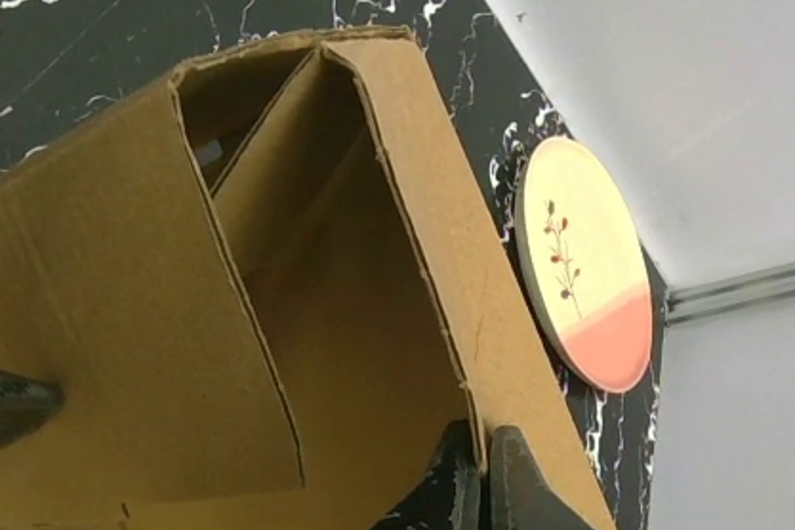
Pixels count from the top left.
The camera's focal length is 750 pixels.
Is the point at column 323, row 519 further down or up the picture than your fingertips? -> down
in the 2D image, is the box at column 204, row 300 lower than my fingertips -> no
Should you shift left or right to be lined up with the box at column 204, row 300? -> left
